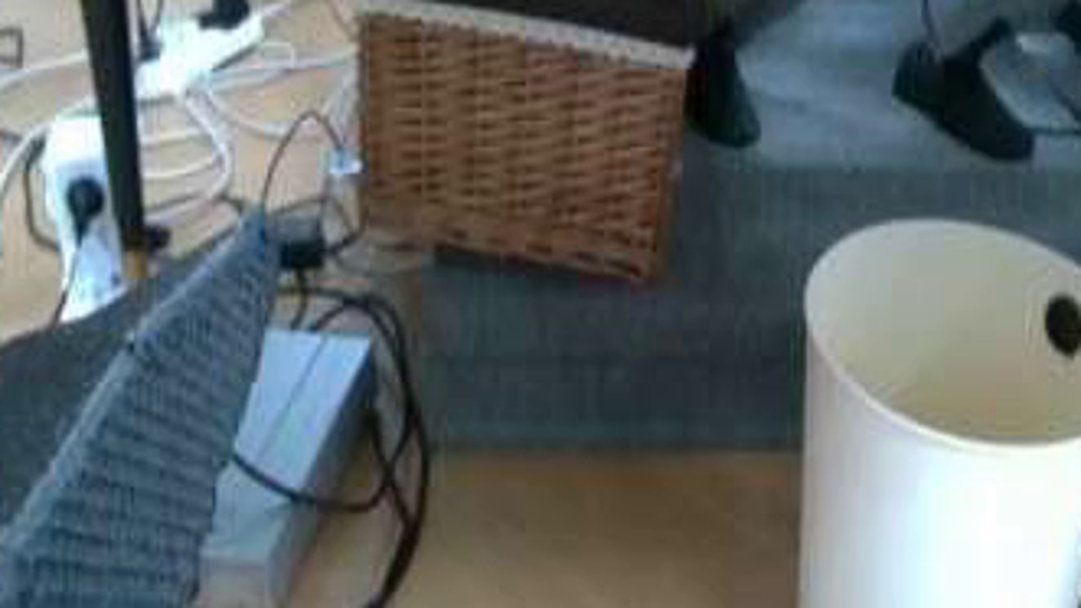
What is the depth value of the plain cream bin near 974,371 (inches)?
about 33.0 inches

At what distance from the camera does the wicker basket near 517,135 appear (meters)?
about 0.986 meters

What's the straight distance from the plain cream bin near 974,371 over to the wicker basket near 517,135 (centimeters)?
about 43.2 centimeters

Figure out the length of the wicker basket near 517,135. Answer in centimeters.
about 28.9 centimeters

